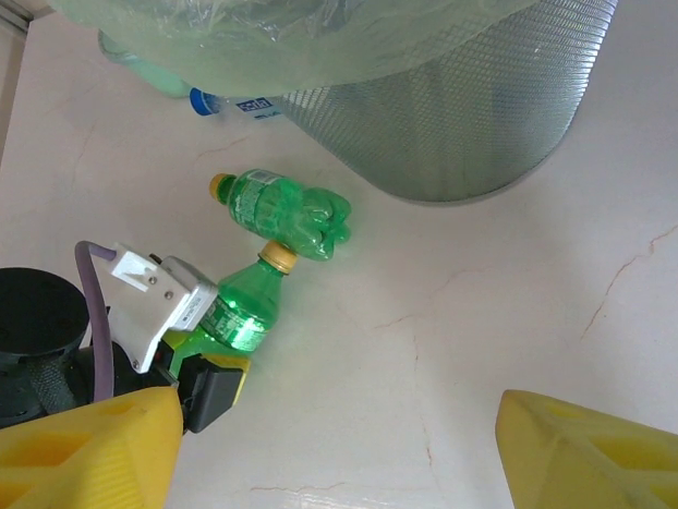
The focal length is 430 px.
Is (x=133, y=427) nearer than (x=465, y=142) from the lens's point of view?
Yes

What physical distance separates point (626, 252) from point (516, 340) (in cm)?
10.1

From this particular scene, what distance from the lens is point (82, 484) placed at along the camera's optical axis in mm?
59

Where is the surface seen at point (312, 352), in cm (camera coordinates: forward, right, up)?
(39.2, -2.4, -9.0)

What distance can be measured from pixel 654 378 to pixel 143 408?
33.3 cm

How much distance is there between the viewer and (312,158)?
0.435 metres

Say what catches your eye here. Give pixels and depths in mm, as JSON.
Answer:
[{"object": "crushed green bottle", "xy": [287, 214], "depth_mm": 364}]

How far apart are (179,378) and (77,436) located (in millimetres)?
257

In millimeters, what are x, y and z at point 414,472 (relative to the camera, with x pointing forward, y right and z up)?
(338, 60, -173)

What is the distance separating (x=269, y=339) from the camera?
41.2 cm

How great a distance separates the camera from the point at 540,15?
0.163 meters

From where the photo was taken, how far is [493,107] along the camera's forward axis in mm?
218

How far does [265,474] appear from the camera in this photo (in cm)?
38.6

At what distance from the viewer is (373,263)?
15.21 inches

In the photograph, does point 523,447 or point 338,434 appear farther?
point 338,434

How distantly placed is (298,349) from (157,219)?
242 mm

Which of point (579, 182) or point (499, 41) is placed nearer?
point (499, 41)

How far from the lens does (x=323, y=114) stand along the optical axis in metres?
0.224
